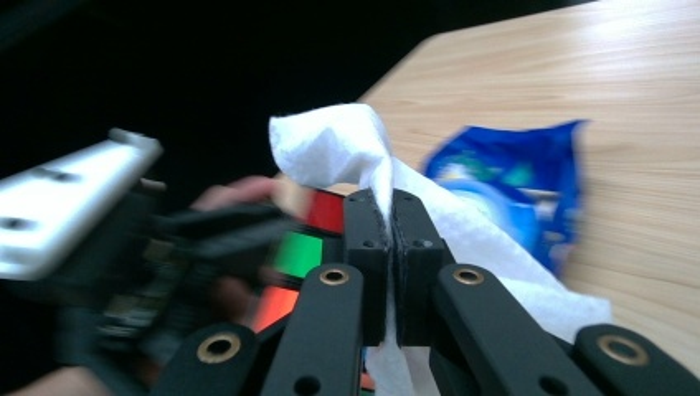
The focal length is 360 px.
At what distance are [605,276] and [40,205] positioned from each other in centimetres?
25.1

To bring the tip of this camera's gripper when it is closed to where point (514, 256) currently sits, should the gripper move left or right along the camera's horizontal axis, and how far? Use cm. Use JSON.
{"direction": "right", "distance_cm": 4.6}

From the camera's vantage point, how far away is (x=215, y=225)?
17.4cm

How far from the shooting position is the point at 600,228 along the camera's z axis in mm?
209

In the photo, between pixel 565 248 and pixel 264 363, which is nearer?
pixel 264 363

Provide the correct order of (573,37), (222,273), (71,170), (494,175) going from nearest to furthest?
(71,170), (222,273), (494,175), (573,37)

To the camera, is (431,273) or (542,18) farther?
(542,18)

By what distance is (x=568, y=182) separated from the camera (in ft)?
0.680

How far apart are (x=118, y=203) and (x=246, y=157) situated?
0.836 meters

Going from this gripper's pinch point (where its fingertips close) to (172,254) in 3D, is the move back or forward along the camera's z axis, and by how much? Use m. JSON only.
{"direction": "forward", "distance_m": 0.045}

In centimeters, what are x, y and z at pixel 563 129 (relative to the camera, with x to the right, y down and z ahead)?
(13.4, -4.3, 22.1)

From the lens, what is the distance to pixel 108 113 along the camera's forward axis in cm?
75.2

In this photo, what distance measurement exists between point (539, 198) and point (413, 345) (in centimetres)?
18.8

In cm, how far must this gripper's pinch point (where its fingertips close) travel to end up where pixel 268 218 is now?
8.0

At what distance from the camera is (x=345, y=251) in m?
0.078

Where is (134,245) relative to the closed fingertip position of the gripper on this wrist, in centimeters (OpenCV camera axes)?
(-9.1, 0.9, 2.4)

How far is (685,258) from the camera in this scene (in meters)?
0.175

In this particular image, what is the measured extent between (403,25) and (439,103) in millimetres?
979

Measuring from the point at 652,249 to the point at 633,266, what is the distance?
0.014 metres

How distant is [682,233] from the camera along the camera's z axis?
18.4 cm

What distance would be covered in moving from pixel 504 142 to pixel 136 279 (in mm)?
247

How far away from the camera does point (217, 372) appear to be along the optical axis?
1.97 inches

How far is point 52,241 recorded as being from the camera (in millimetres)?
108

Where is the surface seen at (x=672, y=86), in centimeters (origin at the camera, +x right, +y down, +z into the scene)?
(23.3, -8.1, 25.6)

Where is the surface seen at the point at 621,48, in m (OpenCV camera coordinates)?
(0.244, -0.134, 0.317)

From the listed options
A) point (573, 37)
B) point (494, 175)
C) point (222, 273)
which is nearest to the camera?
point (222, 273)

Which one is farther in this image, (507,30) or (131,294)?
(507,30)
